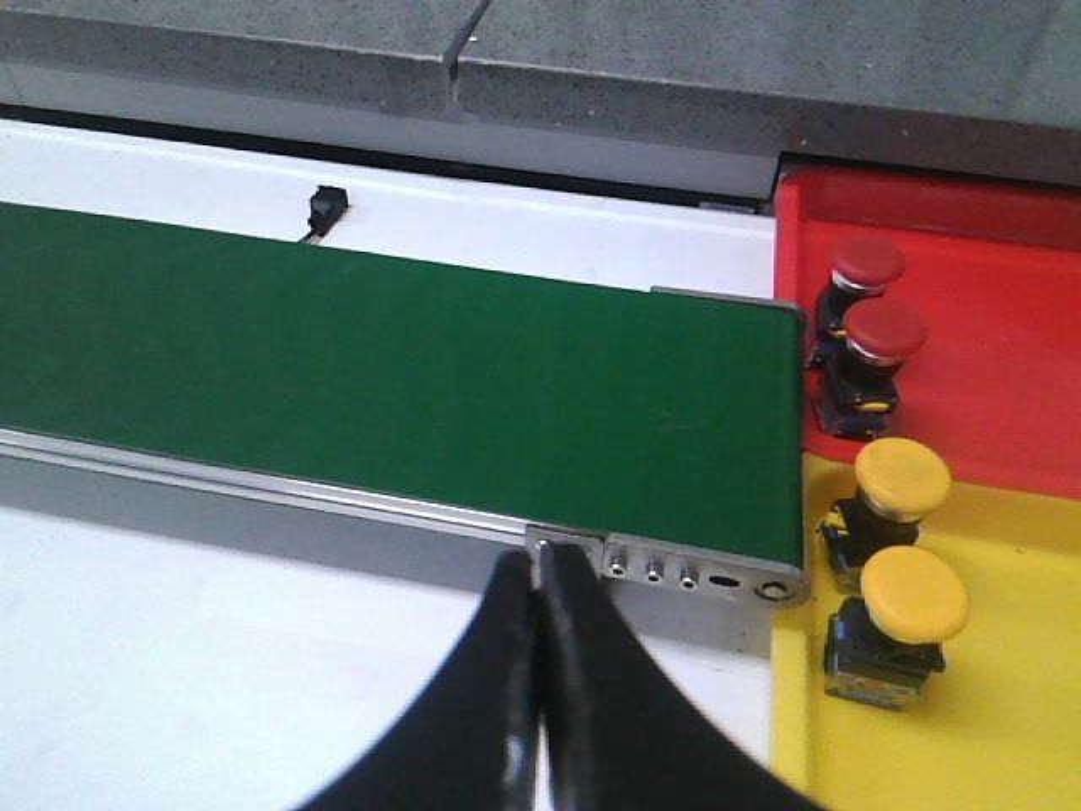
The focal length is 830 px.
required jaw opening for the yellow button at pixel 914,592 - 1.4 in
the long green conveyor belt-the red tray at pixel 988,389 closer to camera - the long green conveyor belt
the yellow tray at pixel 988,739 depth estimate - 13.4 in
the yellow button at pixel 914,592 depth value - 11.9 in
